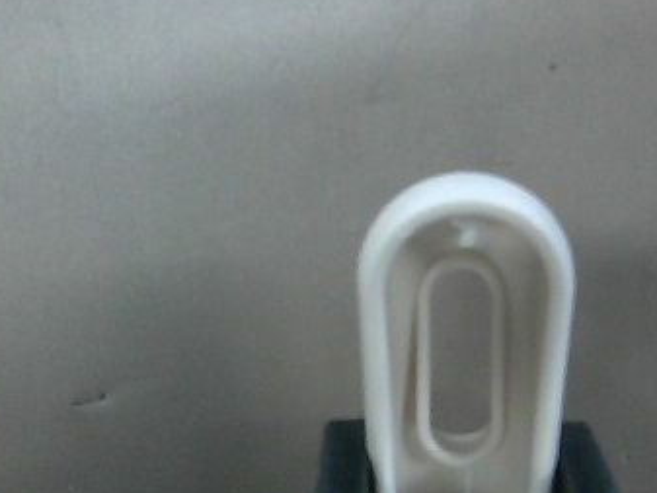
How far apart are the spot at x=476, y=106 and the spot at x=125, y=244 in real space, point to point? 9.2 cm
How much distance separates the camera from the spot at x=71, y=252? 22.9 cm
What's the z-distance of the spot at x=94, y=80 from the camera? 22.3 cm
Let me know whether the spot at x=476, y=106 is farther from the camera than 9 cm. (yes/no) yes
